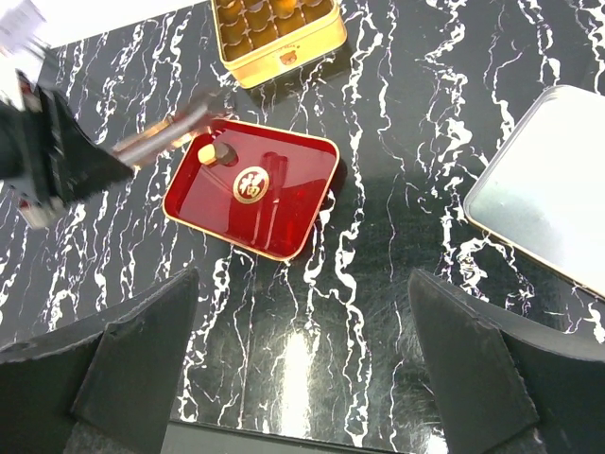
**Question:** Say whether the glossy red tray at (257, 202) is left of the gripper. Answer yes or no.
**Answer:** Yes

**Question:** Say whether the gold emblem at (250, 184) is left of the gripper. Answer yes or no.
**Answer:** Yes

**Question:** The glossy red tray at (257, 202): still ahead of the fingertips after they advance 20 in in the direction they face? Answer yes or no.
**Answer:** No

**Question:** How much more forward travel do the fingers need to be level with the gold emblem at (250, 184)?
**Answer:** 11.9 in

